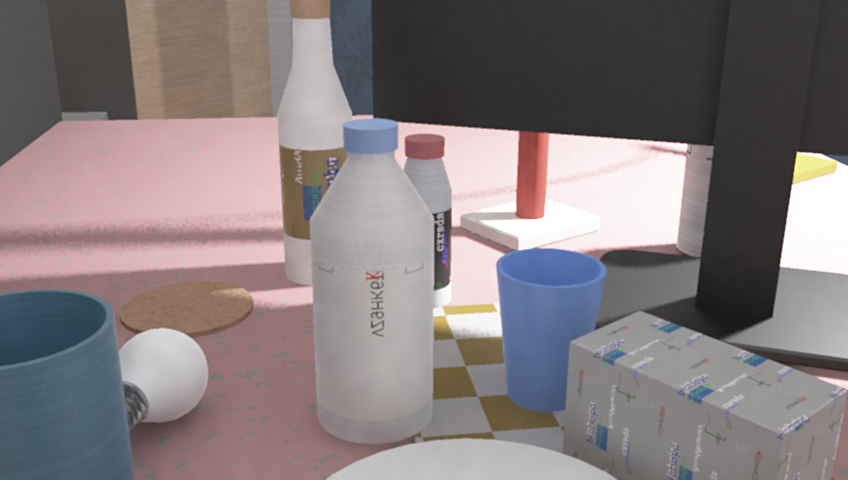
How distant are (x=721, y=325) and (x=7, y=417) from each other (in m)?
0.471

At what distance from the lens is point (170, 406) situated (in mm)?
504

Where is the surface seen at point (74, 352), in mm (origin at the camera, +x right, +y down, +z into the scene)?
(-147, 47, 369)

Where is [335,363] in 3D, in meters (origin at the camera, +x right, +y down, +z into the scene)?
(-0.050, 0.069, 0.493)

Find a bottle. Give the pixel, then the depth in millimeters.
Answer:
(309, 132), 686 millimeters

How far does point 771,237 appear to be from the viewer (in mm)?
627

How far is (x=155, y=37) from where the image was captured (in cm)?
403.3

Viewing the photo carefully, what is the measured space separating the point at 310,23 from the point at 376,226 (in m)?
0.270

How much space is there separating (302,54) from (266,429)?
0.302 metres

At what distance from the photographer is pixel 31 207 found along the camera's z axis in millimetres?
927

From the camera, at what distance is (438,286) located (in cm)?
67.8

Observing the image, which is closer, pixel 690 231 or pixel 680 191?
pixel 690 231

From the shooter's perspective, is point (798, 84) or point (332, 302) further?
point (798, 84)

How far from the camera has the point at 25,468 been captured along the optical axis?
36.8 centimetres

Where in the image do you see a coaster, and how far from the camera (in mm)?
[187, 308], 675 mm

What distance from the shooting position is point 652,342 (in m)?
0.467

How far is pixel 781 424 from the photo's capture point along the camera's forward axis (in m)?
0.391

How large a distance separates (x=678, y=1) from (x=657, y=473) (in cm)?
34.3

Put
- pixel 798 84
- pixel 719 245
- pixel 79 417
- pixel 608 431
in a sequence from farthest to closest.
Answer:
pixel 719 245
pixel 798 84
pixel 608 431
pixel 79 417
